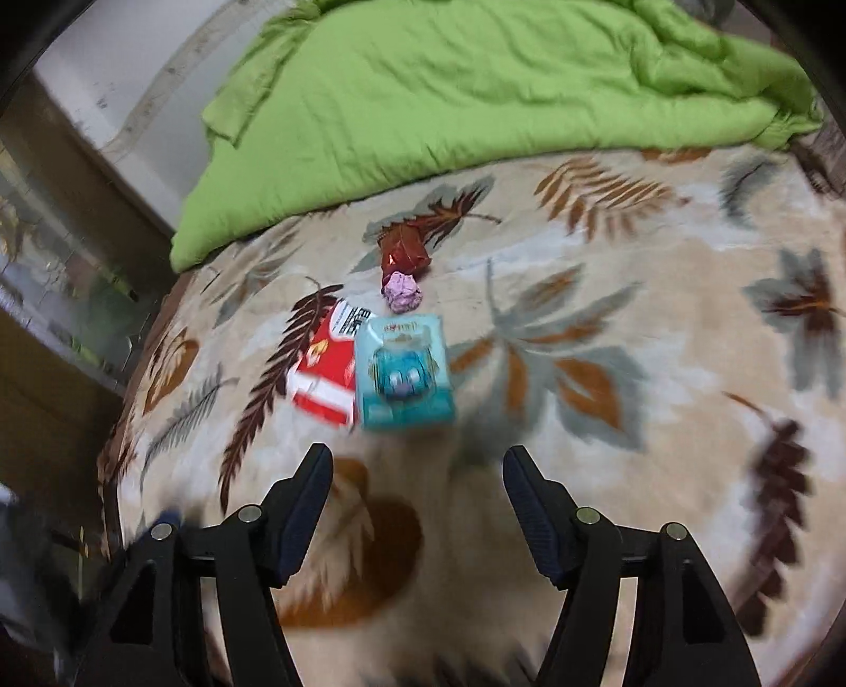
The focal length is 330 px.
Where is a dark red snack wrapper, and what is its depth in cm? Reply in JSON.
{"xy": [403, 253], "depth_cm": 24.1}
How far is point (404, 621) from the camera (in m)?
0.13
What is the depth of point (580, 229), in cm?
21.8
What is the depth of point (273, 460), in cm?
22.2
